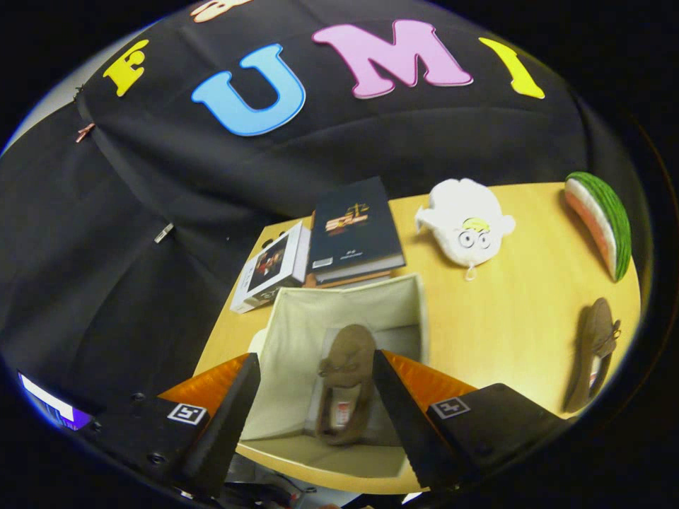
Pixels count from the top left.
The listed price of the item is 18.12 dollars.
**Question:** What's the distance to the white plush toy at (466, 223) from the camera position?
**Answer:** Around 0.353 meters.

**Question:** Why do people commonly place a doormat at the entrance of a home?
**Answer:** People place a doormat at the entrance so that dirt and moisture can be wiped from shoes before entering.

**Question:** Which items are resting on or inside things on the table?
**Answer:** Shoes, books, plush toys and a fabric bin

**Question:** Work out how far the white plush toy at (466, 223) is from the spot at (221, 275).
**Answer:** Around 0.974 meters.

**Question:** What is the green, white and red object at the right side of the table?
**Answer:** A watermelon slice plush

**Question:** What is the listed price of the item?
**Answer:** The listed price of the item is 18.12 dollars.

**Question:** Estimate the camera's range to the beige fabric storage box at (310, 333).
**Answer:** Around 0.333 meters.

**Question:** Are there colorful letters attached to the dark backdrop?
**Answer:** Yes, there are colorful letters on the dark backdrop.

